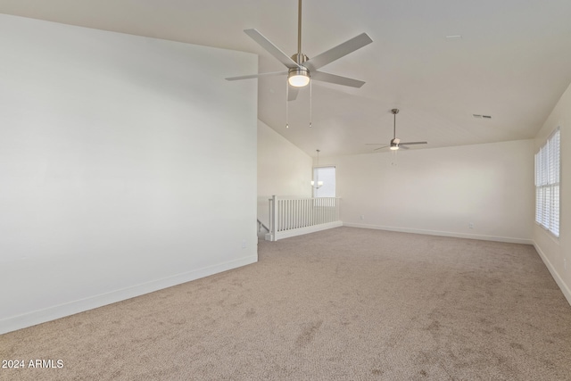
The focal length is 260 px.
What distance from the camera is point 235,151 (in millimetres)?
4008

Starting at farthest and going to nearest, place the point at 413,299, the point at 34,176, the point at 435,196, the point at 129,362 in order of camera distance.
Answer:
the point at 435,196, the point at 413,299, the point at 34,176, the point at 129,362

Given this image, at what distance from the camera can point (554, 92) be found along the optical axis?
336 centimetres

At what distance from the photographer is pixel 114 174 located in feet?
9.29

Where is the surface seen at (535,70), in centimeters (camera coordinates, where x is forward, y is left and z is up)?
(301, -288, 138)

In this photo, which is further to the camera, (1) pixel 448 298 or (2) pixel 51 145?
(1) pixel 448 298

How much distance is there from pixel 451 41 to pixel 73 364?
439 cm

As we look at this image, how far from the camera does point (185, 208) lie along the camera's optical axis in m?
3.42

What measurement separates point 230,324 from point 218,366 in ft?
1.82

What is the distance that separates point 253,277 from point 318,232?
4021 millimetres

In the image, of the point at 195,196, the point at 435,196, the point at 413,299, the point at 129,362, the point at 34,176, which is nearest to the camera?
the point at 129,362

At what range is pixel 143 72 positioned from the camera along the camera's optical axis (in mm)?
3070

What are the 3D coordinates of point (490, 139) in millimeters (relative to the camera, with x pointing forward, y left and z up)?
(6004, -4701, 1167)

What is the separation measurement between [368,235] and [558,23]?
17.7 feet

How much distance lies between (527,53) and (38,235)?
515 centimetres

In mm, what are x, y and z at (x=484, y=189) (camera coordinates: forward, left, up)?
(6273, -4783, 21)

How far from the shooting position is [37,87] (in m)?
2.41

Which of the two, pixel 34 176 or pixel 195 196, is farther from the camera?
pixel 195 196

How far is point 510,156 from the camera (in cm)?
595

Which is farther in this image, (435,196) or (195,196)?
(435,196)

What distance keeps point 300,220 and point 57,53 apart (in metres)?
5.71

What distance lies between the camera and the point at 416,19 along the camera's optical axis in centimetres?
254

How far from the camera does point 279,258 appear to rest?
4598 millimetres
